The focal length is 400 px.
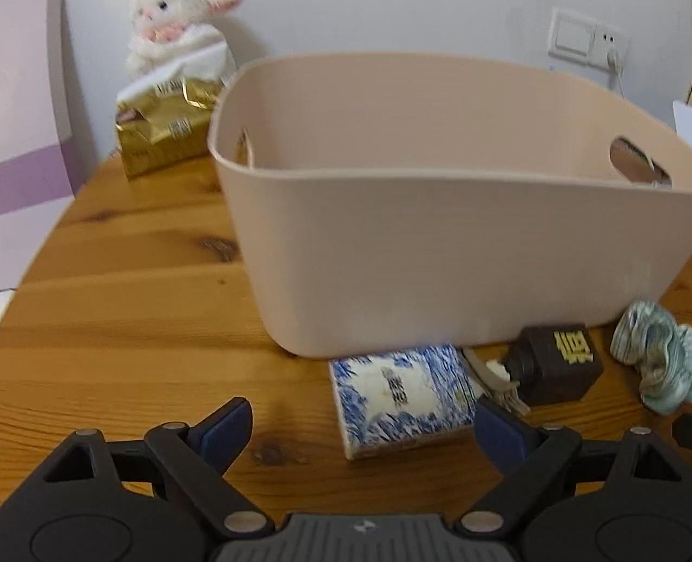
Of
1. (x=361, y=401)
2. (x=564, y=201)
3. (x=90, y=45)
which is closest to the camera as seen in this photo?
(x=564, y=201)

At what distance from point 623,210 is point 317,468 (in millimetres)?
179

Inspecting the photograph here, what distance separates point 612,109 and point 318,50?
43.9 cm

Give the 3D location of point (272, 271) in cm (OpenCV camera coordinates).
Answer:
(-3.0, -0.4, 16.2)

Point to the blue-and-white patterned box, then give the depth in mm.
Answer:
[400,401], 175 mm

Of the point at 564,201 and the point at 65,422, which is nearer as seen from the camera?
the point at 564,201

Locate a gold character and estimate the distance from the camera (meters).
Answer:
(562, 363), 0.176 meters

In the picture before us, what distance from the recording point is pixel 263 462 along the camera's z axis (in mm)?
175

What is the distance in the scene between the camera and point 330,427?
0.189 meters

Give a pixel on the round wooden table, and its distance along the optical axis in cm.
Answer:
(121, 301), 25.1 cm

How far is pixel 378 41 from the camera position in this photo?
54.4 cm

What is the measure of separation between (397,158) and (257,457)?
259 millimetres

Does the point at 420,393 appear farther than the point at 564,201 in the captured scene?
Yes

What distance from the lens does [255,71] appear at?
249 millimetres

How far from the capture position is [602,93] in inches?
10.64

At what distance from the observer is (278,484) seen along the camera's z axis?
0.167 meters

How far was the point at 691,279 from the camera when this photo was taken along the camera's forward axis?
27.1 centimetres

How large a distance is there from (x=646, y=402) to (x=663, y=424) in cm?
2.3

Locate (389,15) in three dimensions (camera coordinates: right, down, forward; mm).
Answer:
(60, -404, 515)

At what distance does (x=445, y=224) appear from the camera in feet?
0.461
